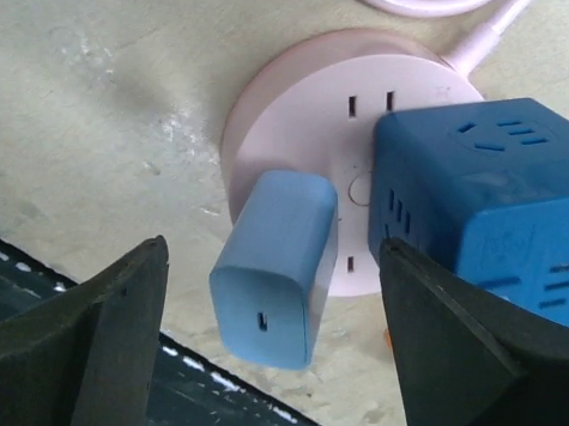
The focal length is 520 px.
Which of the light-blue USB charger plug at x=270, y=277 or the round pink power strip leaves more empty space between itself and the bottom of the image?
A. the round pink power strip
B. the light-blue USB charger plug

A.

If this image were shown on a transparent display and viewed from its front, is the light-blue USB charger plug to the left or right of the round pink power strip?
A. left
B. right

A.

The round pink power strip is not as close as the dark-blue cube socket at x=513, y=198 to which side edge of the photo, left or right?
A. left
B. right

B.

To tow the dark-blue cube socket toward the nearer side edge of the picture, do you pull it left?
A. yes
B. no

B.

